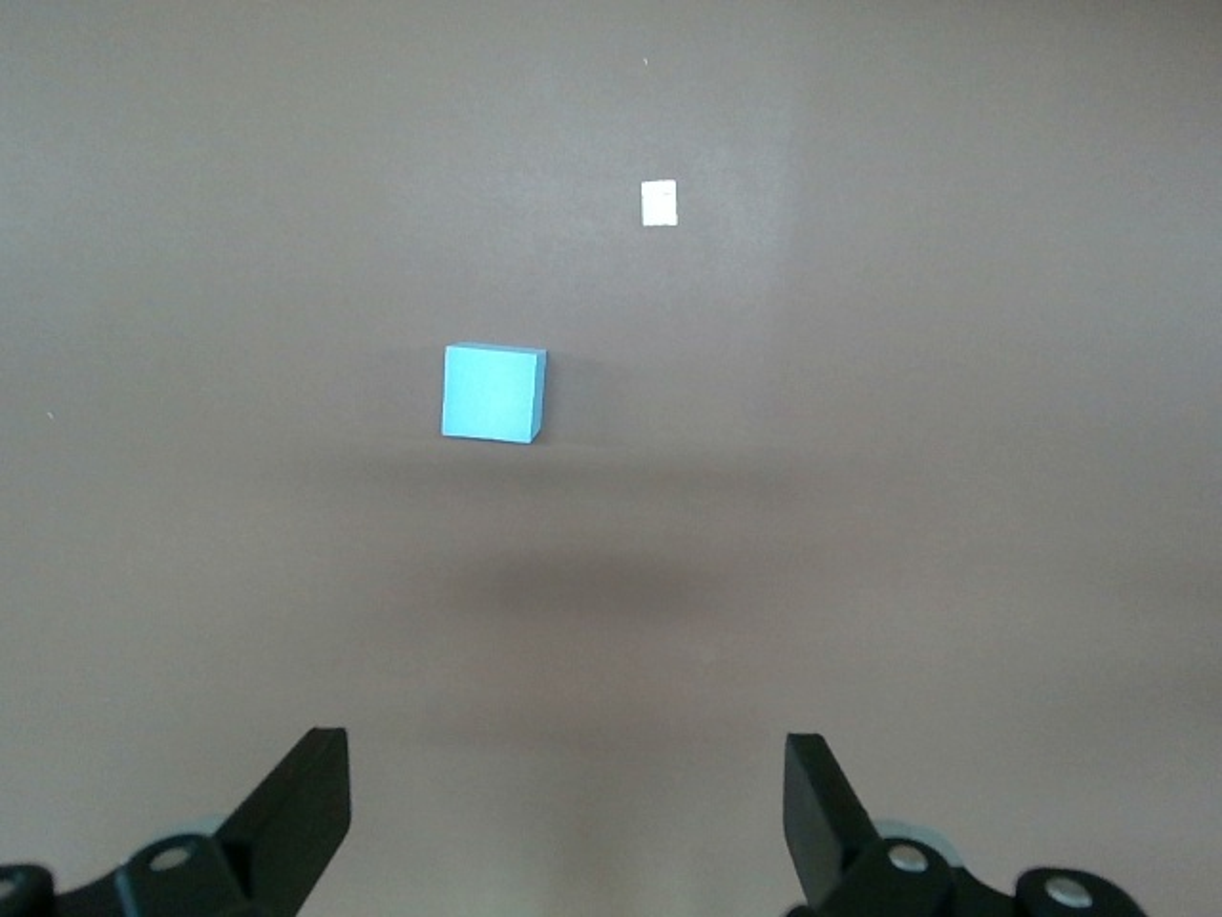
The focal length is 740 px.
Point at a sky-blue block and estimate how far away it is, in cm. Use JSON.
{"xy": [493, 383], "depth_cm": 48.3}
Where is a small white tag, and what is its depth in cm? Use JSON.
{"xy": [659, 195], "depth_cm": 52.1}
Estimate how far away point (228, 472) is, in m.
0.559
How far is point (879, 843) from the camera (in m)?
0.111
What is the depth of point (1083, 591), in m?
0.589
